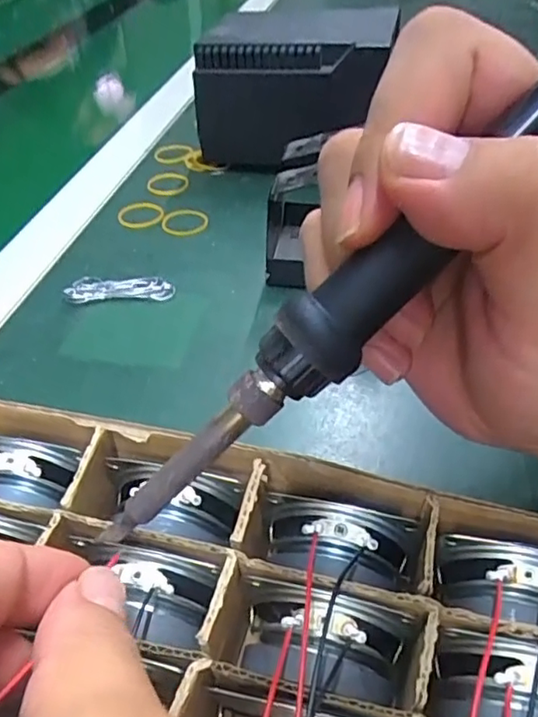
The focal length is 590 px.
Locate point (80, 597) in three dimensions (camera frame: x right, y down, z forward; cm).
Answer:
(-4.3, 5.5, 13.2)

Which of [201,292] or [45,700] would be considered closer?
[45,700]

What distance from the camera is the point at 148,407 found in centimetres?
28.2

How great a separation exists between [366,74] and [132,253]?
0.650ft

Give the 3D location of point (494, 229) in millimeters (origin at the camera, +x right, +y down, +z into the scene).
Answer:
(43, -25, 114)

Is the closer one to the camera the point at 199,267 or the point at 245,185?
the point at 199,267

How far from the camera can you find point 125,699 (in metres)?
0.096

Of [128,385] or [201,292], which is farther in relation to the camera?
[201,292]

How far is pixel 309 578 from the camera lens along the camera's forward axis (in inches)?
6.08

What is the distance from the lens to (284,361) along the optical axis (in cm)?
13.7

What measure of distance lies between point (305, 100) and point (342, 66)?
3.8 centimetres

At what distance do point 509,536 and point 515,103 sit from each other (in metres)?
0.120

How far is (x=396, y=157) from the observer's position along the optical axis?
118 mm

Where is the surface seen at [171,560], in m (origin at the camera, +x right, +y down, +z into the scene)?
(-0.028, 0.058, 0.165)

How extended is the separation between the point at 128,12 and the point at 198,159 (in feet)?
3.544

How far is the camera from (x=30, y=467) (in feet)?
0.632

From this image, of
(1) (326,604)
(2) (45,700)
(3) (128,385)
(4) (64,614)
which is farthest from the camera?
(3) (128,385)

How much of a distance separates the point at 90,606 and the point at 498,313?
0.112m

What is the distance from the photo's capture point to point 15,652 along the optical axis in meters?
0.127

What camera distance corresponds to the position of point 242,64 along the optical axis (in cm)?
41.3

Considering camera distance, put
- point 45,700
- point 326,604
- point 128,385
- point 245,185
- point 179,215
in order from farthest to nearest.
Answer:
point 245,185, point 179,215, point 128,385, point 326,604, point 45,700

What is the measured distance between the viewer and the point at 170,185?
17.69 inches

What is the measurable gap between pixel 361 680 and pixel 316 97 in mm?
388
